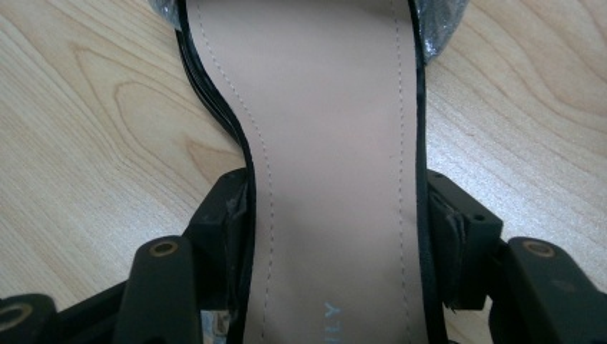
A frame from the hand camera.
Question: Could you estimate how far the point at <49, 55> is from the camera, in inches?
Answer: 5.5 in.

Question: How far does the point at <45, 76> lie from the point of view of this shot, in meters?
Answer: Somewhere near 0.138 m.

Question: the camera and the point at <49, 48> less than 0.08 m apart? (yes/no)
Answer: no

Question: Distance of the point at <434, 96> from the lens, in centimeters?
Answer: About 11.6 cm.

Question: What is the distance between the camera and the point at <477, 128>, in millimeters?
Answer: 113 mm or so.

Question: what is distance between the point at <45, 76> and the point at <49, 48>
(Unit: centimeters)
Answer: 1.3 cm

